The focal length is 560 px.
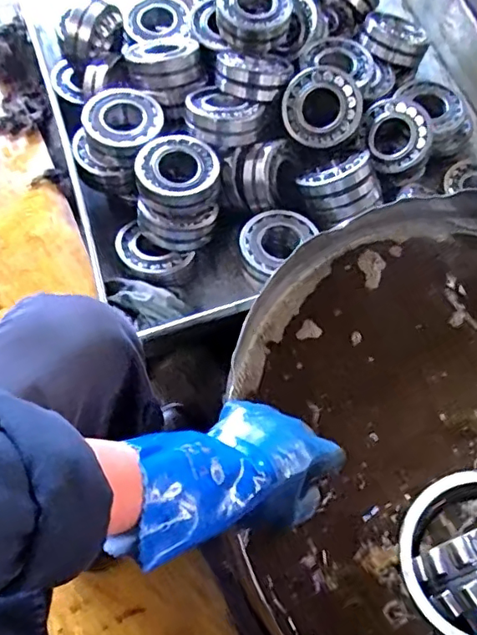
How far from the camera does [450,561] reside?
35.2 centimetres

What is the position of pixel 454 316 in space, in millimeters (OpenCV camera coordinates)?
(242, -1, 620)

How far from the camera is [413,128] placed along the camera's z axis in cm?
83.1

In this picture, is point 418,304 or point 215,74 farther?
point 215,74

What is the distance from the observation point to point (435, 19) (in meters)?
1.047

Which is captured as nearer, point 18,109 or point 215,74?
point 215,74

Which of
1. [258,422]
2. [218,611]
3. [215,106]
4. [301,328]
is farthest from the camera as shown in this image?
[215,106]

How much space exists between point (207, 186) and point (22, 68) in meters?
0.622

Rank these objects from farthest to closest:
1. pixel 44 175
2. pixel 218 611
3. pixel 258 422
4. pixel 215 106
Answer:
1. pixel 44 175
2. pixel 215 106
3. pixel 218 611
4. pixel 258 422

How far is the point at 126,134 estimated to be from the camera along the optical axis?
809 millimetres

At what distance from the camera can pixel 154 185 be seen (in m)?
0.768

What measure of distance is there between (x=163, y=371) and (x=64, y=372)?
1.562 feet

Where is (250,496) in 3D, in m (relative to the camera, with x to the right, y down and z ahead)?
(0.009, 0.132, 0.407)

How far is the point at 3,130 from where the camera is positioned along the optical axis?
3.587 feet

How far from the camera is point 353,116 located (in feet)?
2.638

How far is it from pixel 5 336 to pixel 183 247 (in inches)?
15.87

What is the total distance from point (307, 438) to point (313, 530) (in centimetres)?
13.3

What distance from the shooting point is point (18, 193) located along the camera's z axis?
41.13 inches

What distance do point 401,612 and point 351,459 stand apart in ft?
0.474

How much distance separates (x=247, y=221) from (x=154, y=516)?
513 millimetres

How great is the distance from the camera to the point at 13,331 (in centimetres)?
41.7

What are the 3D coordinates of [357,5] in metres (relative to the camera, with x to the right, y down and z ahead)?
(0.206, -0.536, 0.969)

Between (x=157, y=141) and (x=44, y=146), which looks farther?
(x=44, y=146)
